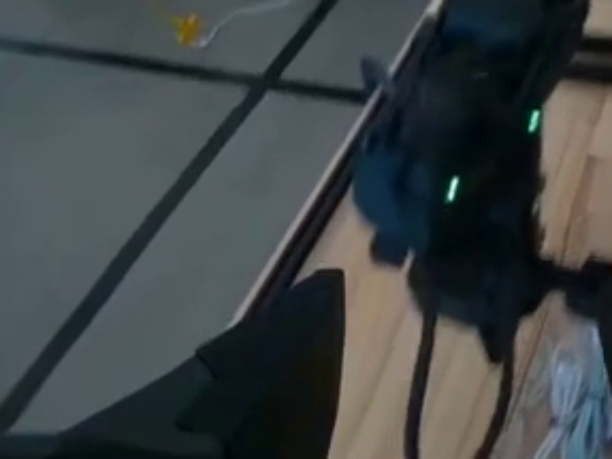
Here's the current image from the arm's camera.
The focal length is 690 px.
nearer item, the spot at (534, 334) vs the spot at (448, 184):
The spot at (448, 184)
deeper of the spot at (90, 410) and the spot at (265, 82):
The spot at (265, 82)
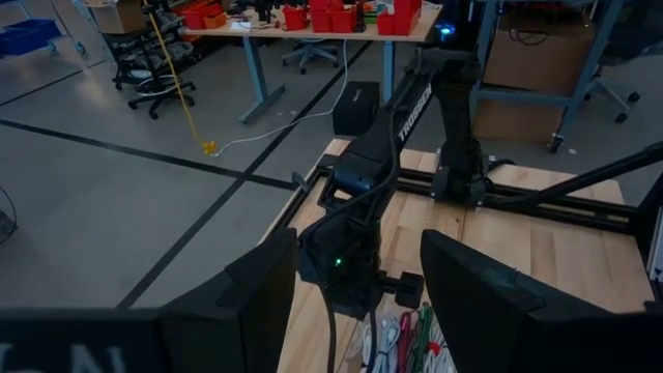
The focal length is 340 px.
nearer item, the spot at (79, 105) vs the spot at (121, 303):
The spot at (121, 303)
deeper of the spot at (583, 53) and the spot at (285, 140):
The spot at (285, 140)
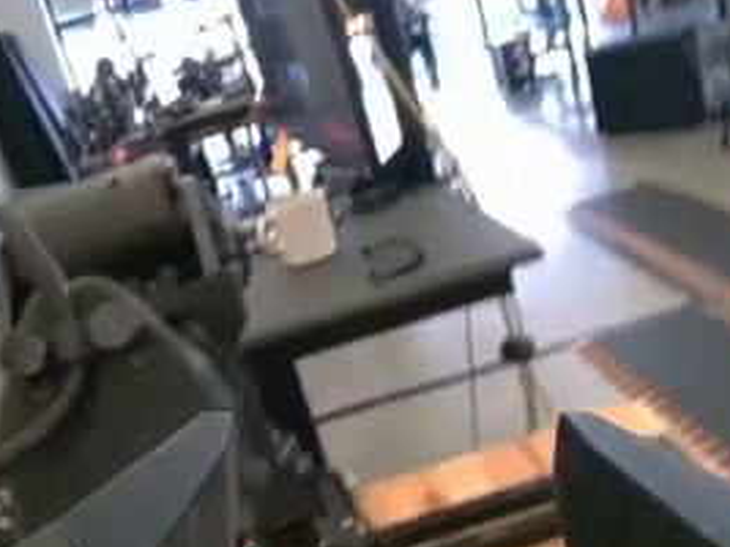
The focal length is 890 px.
nearer item, the spot at (252, 310) vs the spot at (638, 460):
The spot at (638, 460)
deeper of the spot at (334, 132) and the spot at (723, 283):
The spot at (723, 283)
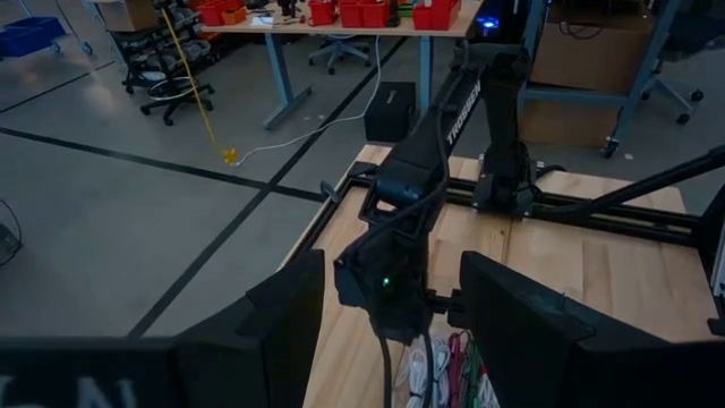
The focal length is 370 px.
nearer item, the spot at (121, 260) vs the spot at (126, 130):
The spot at (121, 260)
deeper of the spot at (36, 107) and the spot at (423, 274):
The spot at (36, 107)
